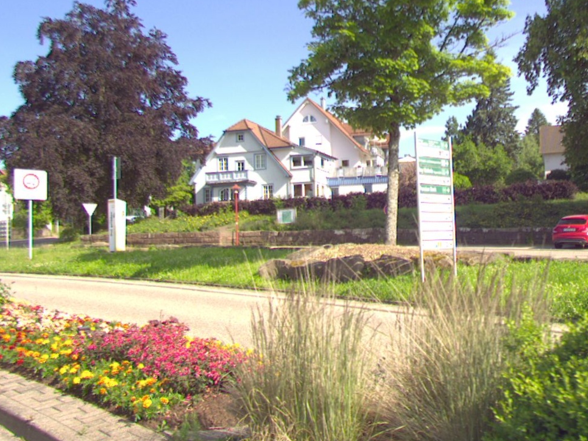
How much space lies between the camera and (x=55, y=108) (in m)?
43.2

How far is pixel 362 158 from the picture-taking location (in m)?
74.0

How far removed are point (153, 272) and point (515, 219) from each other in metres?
22.3

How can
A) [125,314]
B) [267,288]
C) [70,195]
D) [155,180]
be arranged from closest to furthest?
[125,314] → [267,288] → [70,195] → [155,180]

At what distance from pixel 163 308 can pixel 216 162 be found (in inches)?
1904

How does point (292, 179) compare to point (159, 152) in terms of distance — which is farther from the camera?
point (292, 179)

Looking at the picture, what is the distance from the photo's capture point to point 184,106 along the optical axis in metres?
47.3

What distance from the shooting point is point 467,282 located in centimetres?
1025

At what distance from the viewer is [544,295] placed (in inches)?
333

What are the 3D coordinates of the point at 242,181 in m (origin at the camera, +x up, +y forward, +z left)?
(3.36, 55.88, 4.39)

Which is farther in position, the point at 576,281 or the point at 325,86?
the point at 325,86

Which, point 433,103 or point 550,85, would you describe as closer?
point 433,103

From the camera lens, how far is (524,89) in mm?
29722

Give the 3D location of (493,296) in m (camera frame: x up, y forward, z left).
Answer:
(-1.14, 8.97, -3.04)

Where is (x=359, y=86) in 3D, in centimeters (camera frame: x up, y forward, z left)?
(297, 1378, -152)

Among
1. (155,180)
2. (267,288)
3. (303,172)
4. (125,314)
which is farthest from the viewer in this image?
(303,172)

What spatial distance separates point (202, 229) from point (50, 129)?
1154 cm

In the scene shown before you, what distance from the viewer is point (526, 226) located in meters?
30.8

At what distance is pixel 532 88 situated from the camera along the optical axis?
98.1ft

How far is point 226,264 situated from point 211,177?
41394mm

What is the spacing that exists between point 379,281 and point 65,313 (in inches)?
216

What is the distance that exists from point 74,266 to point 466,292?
46.4 feet

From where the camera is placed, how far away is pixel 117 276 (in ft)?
56.9
